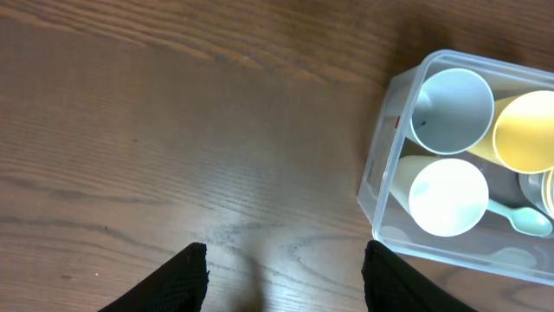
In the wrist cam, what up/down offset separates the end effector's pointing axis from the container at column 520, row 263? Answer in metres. 0.154 m down
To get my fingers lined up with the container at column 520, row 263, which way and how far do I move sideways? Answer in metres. 0.250 m to the right
